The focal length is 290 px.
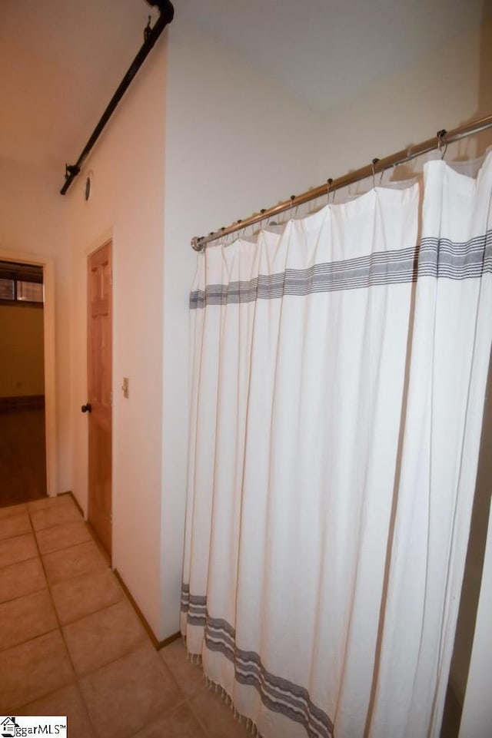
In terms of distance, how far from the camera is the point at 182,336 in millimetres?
1421

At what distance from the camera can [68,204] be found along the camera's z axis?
271 centimetres

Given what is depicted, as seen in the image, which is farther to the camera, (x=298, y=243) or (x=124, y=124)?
(x=124, y=124)

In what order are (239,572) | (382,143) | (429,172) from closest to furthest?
(429,172) → (239,572) → (382,143)

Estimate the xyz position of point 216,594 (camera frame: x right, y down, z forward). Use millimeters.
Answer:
(-126, 964, 1256)

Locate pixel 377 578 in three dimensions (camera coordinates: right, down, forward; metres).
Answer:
(0.35, 0.56, 0.78)

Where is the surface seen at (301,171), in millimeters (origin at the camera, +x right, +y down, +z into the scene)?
(344, -1219, 1816)

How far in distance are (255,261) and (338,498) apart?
848 mm

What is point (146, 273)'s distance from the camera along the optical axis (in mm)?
1471

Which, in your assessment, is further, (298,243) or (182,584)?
(182,584)

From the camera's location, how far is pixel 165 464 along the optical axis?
140cm

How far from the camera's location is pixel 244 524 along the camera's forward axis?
1092 millimetres

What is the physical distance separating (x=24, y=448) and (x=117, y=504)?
3093 mm

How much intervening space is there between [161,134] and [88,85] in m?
0.81

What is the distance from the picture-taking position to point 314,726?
956 millimetres

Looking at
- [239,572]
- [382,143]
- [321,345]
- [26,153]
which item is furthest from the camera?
[26,153]

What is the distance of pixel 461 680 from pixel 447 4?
2.54 m

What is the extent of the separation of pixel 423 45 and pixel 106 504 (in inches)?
124

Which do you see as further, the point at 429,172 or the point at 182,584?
the point at 182,584

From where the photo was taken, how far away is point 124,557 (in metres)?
1.80

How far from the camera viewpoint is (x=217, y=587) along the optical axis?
125 centimetres

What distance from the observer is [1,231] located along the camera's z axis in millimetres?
2451

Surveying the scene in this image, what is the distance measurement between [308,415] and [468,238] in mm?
592
